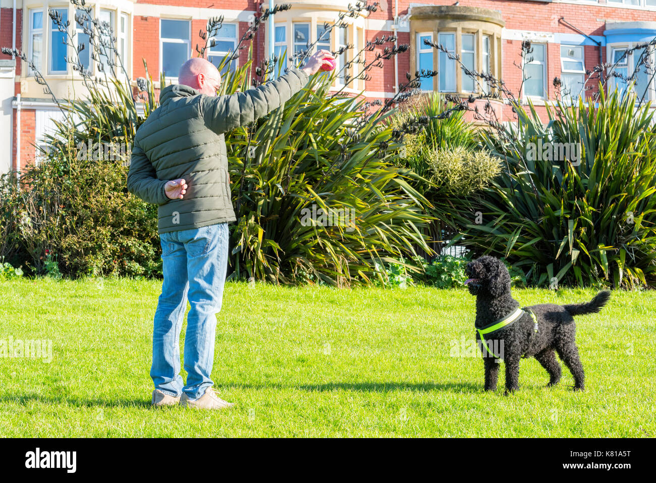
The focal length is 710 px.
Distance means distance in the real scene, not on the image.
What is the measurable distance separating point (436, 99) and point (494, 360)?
28.2 feet

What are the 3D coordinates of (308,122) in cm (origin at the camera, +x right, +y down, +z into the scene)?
(-27, -163, 976)

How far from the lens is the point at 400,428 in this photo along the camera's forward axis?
388 cm

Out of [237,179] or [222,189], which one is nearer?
[222,189]

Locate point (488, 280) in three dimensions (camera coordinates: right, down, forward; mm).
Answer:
(1031, 253, 4598)

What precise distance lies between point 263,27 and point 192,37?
2.16 m

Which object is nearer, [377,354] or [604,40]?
[377,354]

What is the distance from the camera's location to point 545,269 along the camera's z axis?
10.5 metres

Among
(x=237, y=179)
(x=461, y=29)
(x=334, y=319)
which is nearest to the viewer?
(x=334, y=319)

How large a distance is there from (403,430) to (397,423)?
124 mm

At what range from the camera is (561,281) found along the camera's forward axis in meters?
10.2

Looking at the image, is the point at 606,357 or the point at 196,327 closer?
the point at 196,327

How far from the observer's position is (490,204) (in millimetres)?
10969

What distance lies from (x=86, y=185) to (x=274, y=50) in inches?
511

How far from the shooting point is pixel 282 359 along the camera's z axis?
5766 mm

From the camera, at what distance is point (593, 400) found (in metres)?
4.53

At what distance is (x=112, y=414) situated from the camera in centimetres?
409

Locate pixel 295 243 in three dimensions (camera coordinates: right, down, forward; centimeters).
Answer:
(-42, 2, 933)

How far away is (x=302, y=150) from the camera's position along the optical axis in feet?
32.0

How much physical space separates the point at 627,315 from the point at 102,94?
8.99 m

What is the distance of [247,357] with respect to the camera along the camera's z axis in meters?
5.80

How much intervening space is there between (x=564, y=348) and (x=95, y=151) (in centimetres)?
754
